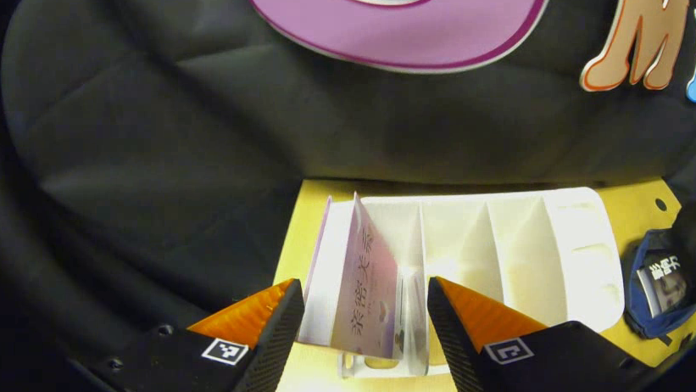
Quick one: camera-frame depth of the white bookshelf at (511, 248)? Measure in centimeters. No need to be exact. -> The depth is 40 centimeters.
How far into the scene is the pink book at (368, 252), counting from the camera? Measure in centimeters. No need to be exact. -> 28 centimeters, roughly.
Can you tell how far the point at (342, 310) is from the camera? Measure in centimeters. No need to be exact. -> I'd say 19 centimeters.
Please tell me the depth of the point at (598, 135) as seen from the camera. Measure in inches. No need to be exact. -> I'd estimate 13 inches.
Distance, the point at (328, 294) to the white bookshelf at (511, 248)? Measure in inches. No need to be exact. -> 14 inches or so.
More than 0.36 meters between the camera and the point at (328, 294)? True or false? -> false
